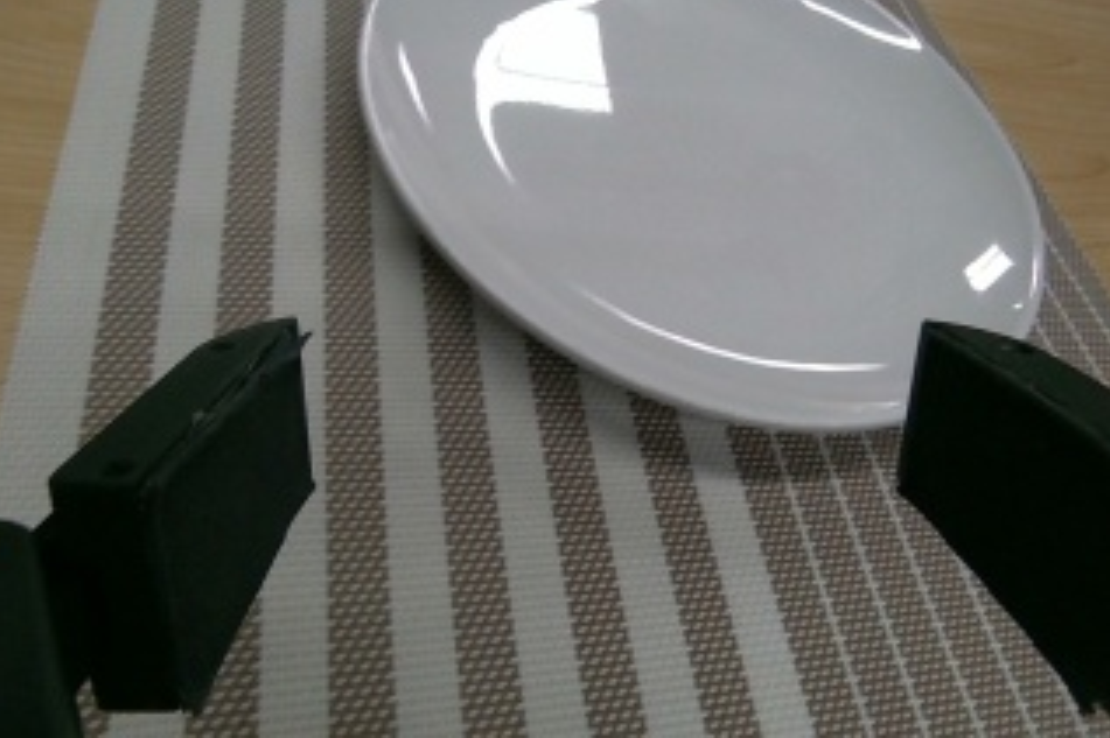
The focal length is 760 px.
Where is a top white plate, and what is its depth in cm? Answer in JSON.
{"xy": [705, 169], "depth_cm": 22.7}
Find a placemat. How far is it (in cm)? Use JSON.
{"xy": [583, 561], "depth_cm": 15.3}
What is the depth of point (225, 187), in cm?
18.1
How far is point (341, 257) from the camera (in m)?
0.178
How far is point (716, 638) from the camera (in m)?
0.151
